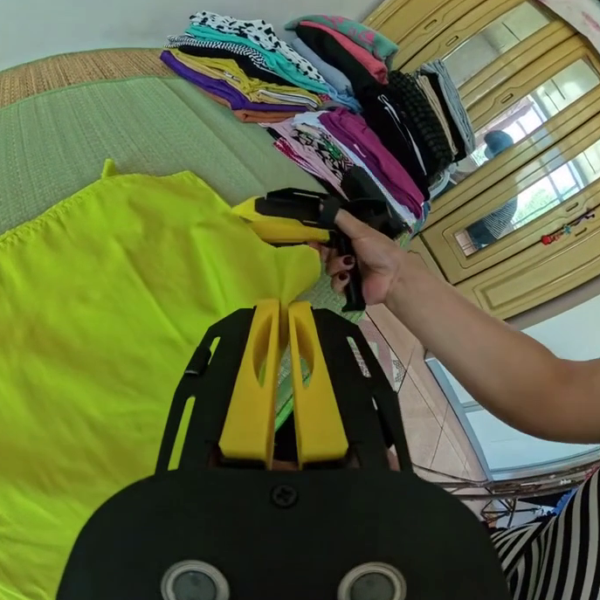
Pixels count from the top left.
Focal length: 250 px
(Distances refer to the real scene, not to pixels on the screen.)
How far is the spot at pixel (84, 442) located from the spot at pixel (360, 400)? Reply in plain English. Answer: ~24.4 centimetres
Going by depth from the camera, is the spot at pixel (444, 148) the nearer one relative to the spot at pixel (355, 410)? (yes/no) Answer: No
Need the closer of the spot at pixel (84, 442) and the spot at pixel (265, 95) to the camera. Reply in plain English. Answer: It looks like the spot at pixel (84, 442) is nearer.
